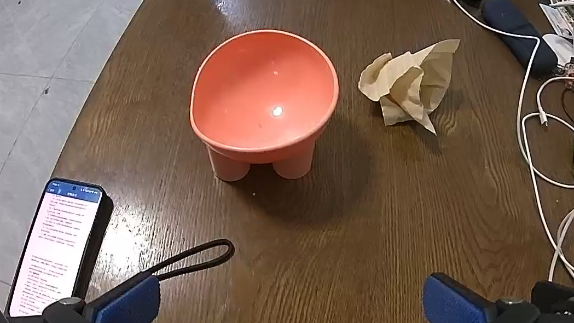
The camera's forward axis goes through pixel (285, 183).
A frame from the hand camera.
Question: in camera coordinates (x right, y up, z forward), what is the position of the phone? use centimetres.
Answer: [-23.0, -6.9, 36.3]

